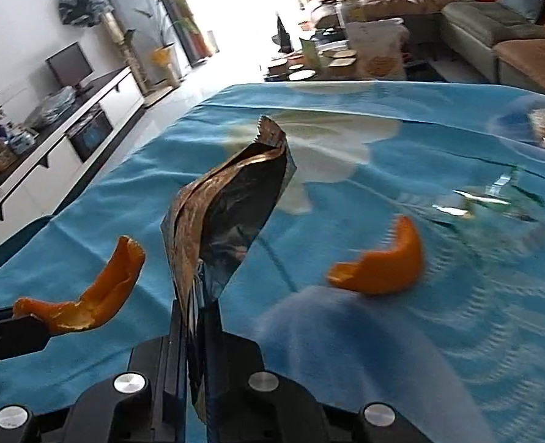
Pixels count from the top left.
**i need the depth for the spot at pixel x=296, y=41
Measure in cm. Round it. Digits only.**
166

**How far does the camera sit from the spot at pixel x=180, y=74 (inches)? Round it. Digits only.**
123

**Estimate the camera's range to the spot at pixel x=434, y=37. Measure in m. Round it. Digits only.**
1.89

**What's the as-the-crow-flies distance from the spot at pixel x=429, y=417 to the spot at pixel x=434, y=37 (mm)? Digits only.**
2290

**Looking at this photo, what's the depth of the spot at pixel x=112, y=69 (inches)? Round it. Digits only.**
110

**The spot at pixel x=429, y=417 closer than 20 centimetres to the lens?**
yes

